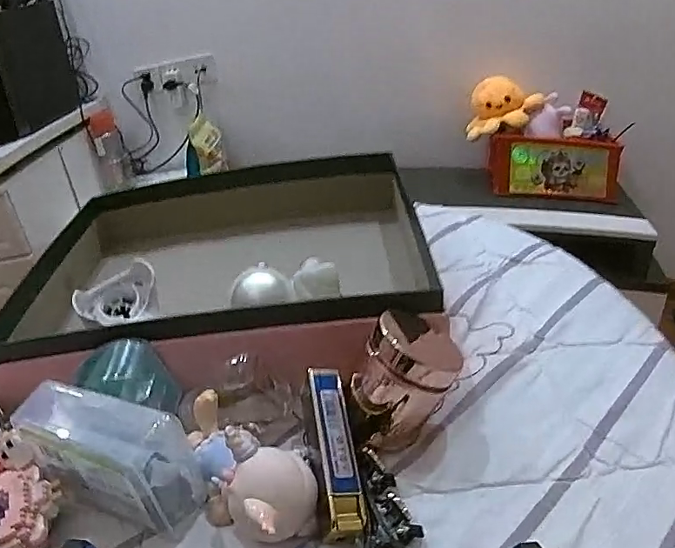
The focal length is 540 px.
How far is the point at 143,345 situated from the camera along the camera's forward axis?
262 millimetres

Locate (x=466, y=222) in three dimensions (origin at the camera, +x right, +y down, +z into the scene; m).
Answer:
(0.110, -0.047, 0.453)

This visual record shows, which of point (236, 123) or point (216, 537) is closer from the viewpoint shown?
point (216, 537)

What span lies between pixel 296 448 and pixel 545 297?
20.0 cm

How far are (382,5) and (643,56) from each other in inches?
27.95

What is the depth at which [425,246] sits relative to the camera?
0.313 metres

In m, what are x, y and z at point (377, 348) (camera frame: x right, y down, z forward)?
(0.018, 0.033, 0.241)

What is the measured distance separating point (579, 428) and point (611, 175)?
1.160 meters

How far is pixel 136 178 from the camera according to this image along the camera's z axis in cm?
156.6

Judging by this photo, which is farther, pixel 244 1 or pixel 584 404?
pixel 244 1

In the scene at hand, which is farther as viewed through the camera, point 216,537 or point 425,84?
point 425,84

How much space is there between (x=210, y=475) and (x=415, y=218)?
20.5 cm

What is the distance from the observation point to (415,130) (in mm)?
1455

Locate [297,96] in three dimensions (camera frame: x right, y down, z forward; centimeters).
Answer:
(-10.3, -50.0, 144.8)

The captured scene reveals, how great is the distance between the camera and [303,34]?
135.7 centimetres

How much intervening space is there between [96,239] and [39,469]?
0.278 metres

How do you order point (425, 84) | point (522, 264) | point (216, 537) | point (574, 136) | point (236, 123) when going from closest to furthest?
point (216, 537), point (522, 264), point (574, 136), point (425, 84), point (236, 123)

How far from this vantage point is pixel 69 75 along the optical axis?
53.67 inches

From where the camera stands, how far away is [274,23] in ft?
4.425

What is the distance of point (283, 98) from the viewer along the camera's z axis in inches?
57.25

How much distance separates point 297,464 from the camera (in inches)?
8.30

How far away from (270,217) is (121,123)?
49.73 inches

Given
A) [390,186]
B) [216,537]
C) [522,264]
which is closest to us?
[216,537]
